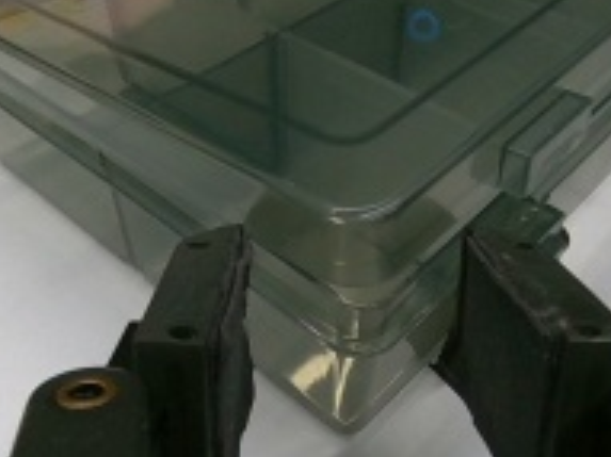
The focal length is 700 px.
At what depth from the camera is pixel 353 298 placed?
0.307ft

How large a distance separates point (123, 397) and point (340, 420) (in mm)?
68

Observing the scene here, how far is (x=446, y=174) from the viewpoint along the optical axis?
0.09 metres

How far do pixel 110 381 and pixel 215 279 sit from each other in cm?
2.0

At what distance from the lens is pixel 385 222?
88 millimetres

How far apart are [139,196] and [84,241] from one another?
2.02 inches

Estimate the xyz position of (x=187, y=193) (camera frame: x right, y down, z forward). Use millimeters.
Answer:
(-19, -5, 110)

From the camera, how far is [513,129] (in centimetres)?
10.2

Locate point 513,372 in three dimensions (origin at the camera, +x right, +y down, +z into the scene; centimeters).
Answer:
(2.5, 1.7, 8.1)

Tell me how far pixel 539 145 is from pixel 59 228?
118 millimetres

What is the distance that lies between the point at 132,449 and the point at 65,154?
97 mm

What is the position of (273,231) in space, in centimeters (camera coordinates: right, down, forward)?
(-0.4, 0.1, 9.8)

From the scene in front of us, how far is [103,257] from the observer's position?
0.544 feet

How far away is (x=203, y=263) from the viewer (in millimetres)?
90

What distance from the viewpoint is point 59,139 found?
0.14 m

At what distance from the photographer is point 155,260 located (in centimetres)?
14.5

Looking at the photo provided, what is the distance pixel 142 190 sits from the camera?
123mm

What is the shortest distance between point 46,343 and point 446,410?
8.5 centimetres
